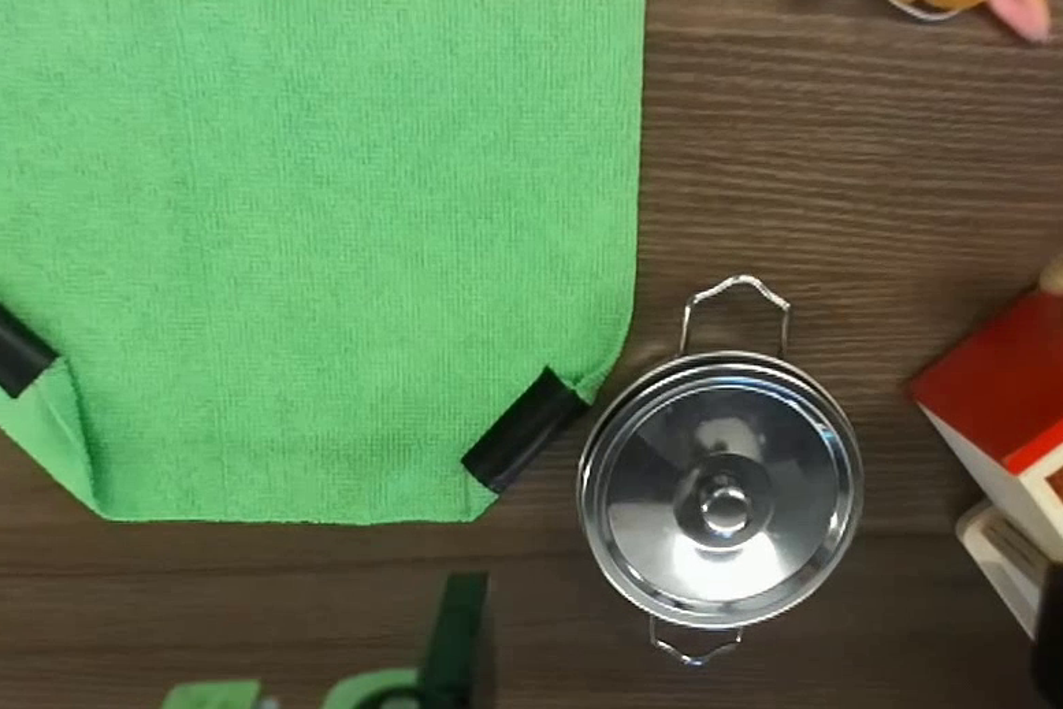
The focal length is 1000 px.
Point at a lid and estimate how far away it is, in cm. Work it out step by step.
Pixel: (718, 490)
Endpoints: (595, 552), (848, 425)
Span in pixels = sqrt((848 - 595)**2 + (552 - 425)**2) = 283 px
Real span ~ 10.0 cm
Depth = focal length * real span / span in pixels = 1000 * 10.0 / 283 = 35.3 cm
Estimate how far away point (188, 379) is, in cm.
36.1
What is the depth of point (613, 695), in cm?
41.7
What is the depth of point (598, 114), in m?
0.344
